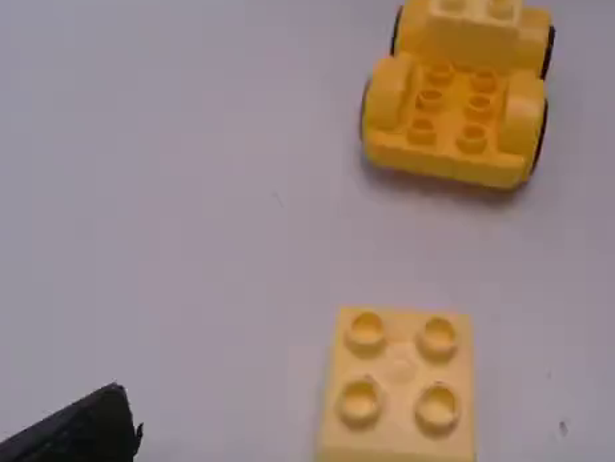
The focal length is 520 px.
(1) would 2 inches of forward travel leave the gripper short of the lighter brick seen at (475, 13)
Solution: yep
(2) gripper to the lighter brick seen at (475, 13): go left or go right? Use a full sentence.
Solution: For alignment with the lighter brick seen at (475, 13), the direction of travel is right.
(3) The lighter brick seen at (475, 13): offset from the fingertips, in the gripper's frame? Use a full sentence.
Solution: Using the gripper's own axes, the move from the fingertips to the lighter brick seen at (475, 13) is 1.2 inches to the right, 2.3 inches up and 4.8 inches forward.
